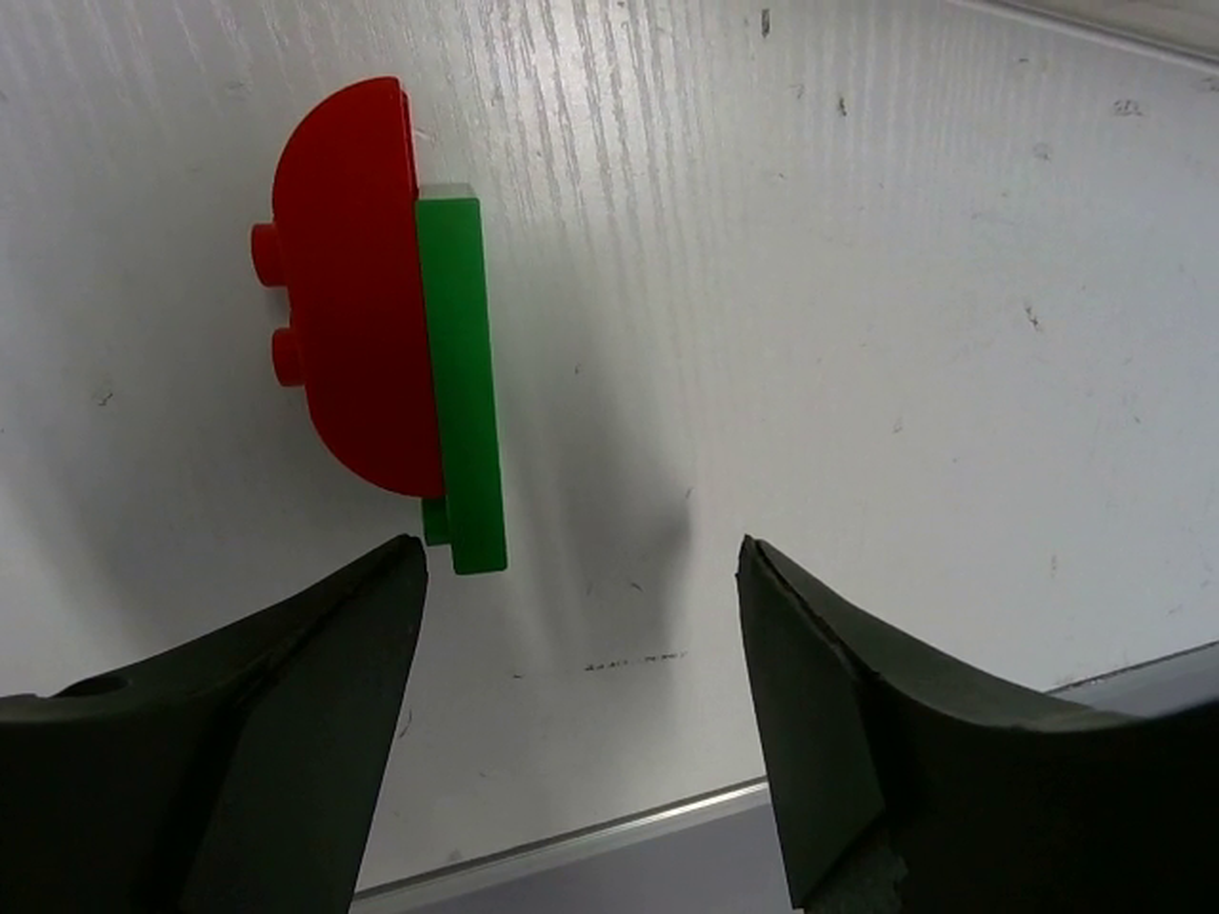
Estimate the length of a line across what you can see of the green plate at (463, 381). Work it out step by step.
True span ≈ 6.3 cm
Edges: (442, 194), (468, 574)
Span in the image = √((468 - 442)² + (574 - 194)²) = 381 px
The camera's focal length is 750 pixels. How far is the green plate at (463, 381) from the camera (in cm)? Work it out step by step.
Distance = focal length · true span / span in the image = 750 · 6.3 / 381 = 12.4 cm
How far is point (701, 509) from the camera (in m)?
0.176
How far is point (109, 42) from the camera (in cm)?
11.5
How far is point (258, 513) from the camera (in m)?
0.152
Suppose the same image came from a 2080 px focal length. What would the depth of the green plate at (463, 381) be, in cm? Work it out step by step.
Distance = focal length · true span / span in the image = 2080 · 6.3 / 381 = 34.4 cm
